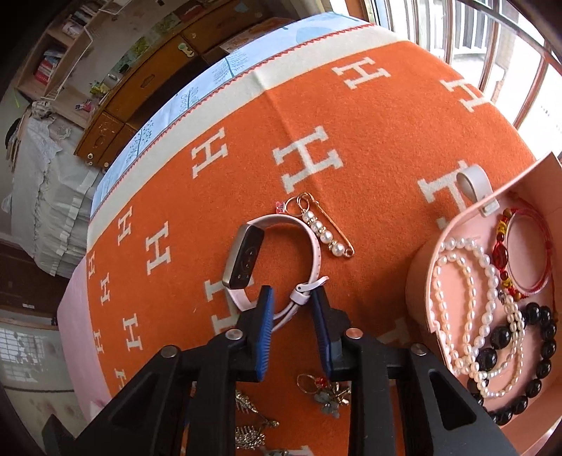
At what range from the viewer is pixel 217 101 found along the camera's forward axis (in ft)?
0.71

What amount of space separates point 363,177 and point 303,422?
0.17 m

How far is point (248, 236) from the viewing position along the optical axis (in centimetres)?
13.4

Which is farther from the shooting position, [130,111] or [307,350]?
[130,111]

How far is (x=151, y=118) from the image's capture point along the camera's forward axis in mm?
303

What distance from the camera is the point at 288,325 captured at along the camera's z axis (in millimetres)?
131

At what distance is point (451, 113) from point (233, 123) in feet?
0.67

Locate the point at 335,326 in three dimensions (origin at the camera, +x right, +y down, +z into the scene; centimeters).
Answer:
(1.9, 3.5, 8.3)

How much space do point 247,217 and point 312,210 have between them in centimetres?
5.1

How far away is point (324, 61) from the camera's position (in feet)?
0.56

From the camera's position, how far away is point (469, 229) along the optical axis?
0.10 metres

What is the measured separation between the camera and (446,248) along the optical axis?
9.9 centimetres

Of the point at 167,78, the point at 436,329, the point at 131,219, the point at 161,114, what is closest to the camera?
the point at 436,329

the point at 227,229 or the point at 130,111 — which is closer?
the point at 227,229

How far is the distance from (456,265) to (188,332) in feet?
0.67

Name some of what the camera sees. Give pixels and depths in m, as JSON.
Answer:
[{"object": "watch", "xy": [276, 260], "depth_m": 0.143}]

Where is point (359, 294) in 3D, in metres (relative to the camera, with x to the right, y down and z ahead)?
(0.041, 0.031, 0.120)

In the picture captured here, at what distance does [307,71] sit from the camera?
0.572 feet
